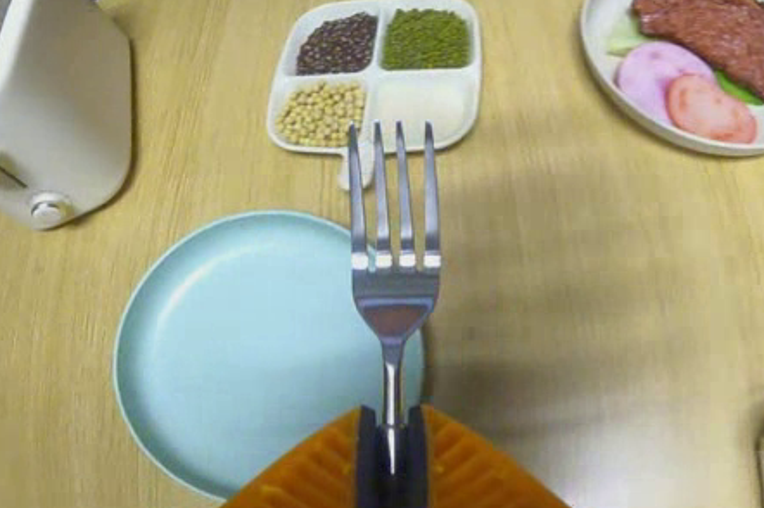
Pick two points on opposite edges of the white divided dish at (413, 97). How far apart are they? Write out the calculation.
Real size ≈ 16.3 cm
Opposite edges: (272, 83), (480, 67)
Apparent size = √((480 - 272)² + (83 - 67)²) = 209 px
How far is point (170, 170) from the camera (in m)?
0.43
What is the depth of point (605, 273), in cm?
32.1
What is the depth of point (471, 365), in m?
0.31
